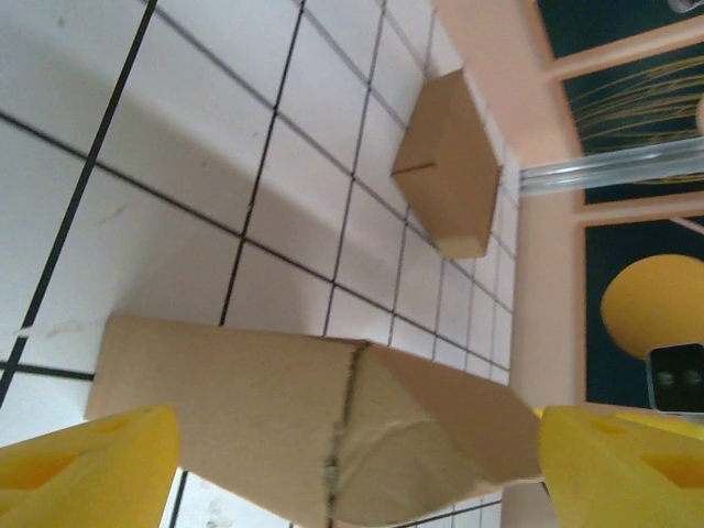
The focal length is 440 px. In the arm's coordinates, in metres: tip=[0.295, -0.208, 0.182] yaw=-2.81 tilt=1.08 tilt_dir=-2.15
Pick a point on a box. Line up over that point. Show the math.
Box: pixel (297, 424)
Spot straight below the gripper: (32, 368)
Offset right in the picture ≈ 0.023 m
Offset up in the picture ≈ -0.009 m
Picture right, in the arm's axes = (cos(yaw), sin(yaw)) = (cos(-2.81), sin(-2.81)) = (-0.946, -0.326)
Picture up, in the arm's axes = (-sin(yaw), cos(yaw)) = (0.326, -0.946)
Move = offset right · picture right + offset up · picture up = 0.023 · (-0.946, -0.326) + (-0.009) · (0.326, -0.946) = (-0.025, 0.001) m
New position = tip + move = (0.295, -0.208) + (-0.025, 0.001) = (0.270, -0.207) m
Distance to move = √((-0.025)² + 0.001²) = 0.025 m
Lined up before moving (within 0.02 m)? 0.025 ≥ 0.02, so no
